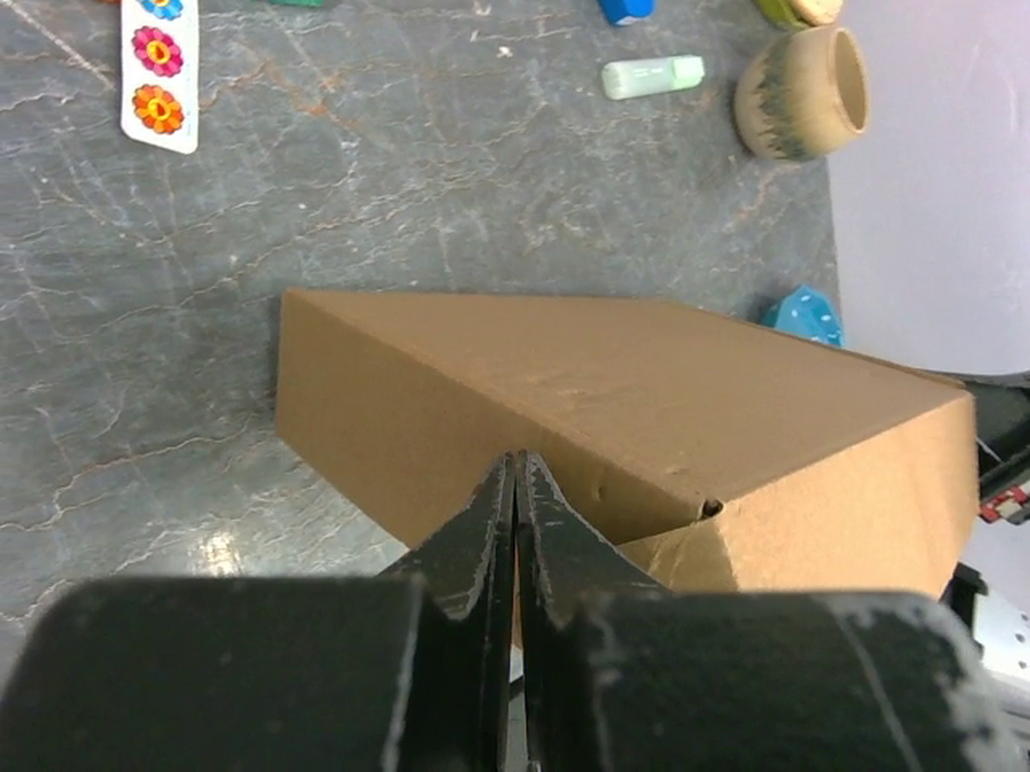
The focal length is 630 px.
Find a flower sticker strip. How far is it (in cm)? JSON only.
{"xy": [158, 28], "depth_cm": 23.0}
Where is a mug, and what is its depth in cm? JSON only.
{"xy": [802, 97], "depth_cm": 48.9}
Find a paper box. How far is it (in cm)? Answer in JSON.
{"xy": [745, 457], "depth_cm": 14.8}
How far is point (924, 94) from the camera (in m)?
0.663
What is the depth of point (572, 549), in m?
0.089
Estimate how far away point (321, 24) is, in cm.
27.8
